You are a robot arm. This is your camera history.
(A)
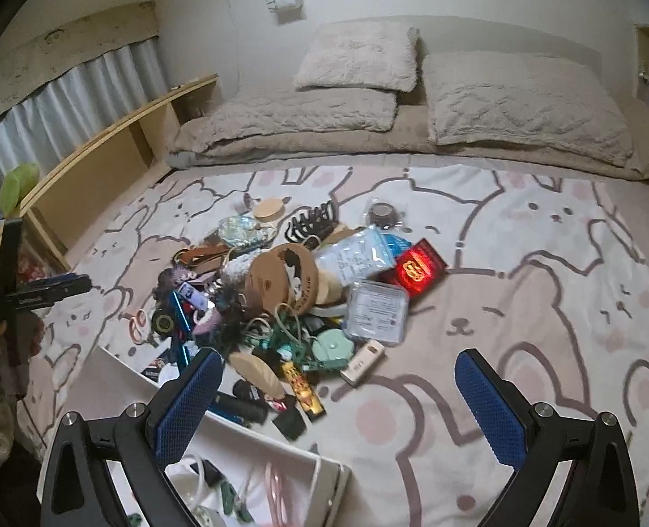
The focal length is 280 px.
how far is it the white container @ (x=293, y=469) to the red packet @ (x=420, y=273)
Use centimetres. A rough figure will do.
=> approx. 29 centimetres
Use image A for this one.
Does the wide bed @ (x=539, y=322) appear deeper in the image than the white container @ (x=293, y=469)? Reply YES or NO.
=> YES
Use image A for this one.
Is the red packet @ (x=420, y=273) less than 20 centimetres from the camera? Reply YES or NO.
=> NO
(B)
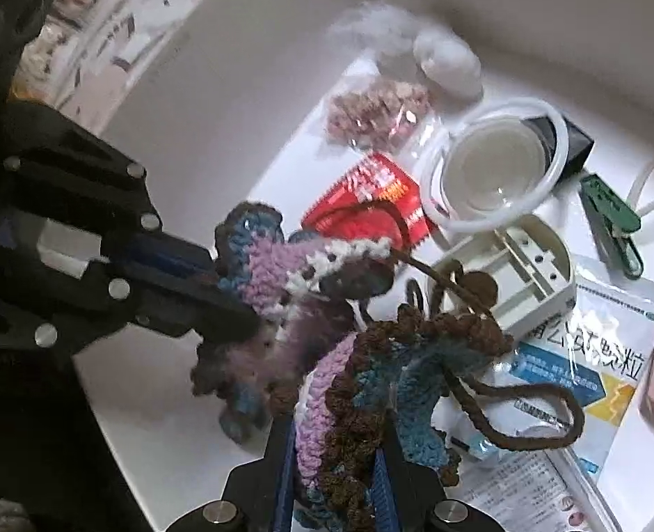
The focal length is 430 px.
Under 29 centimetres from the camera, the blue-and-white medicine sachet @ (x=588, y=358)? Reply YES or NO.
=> YES
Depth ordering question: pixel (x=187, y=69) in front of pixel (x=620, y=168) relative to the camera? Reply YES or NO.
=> NO
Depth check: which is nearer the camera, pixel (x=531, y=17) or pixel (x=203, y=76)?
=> pixel (x=531, y=17)
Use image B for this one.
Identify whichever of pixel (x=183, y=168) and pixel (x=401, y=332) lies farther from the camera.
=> pixel (x=183, y=168)
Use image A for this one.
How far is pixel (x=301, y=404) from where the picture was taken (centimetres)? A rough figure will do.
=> approx. 28 centimetres
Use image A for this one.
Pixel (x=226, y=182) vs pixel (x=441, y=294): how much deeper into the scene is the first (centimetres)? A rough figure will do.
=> approx. 39 centimetres
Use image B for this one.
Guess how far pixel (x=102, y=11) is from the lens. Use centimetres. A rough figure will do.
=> approx. 63 centimetres
